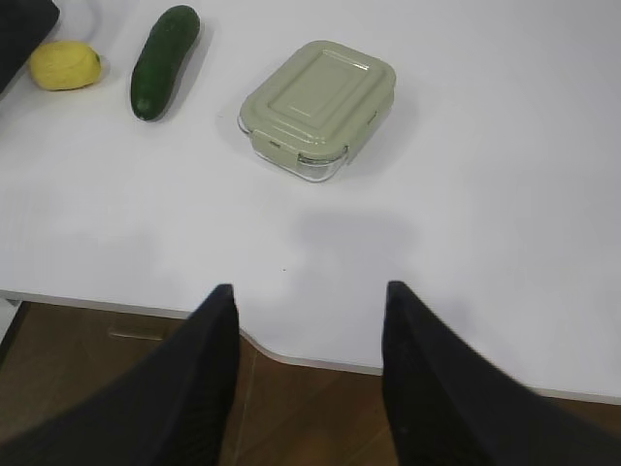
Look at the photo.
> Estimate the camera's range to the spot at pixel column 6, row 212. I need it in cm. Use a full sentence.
Seen from the camera, the spot at pixel column 6, row 212 lies at a depth of 41 cm.
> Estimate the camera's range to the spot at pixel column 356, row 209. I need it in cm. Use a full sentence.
Seen from the camera, the spot at pixel column 356, row 209 lies at a depth of 42 cm.
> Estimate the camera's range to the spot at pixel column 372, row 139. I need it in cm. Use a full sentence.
Seen from the camera, the spot at pixel column 372, row 139 lies at a depth of 47 cm.
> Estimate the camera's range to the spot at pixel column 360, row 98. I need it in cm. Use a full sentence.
Seen from the camera, the spot at pixel column 360, row 98 lies at a depth of 41 cm.
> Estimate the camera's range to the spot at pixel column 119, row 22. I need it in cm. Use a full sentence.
Seen from the camera, the spot at pixel column 119, row 22 lies at a depth of 57 cm.
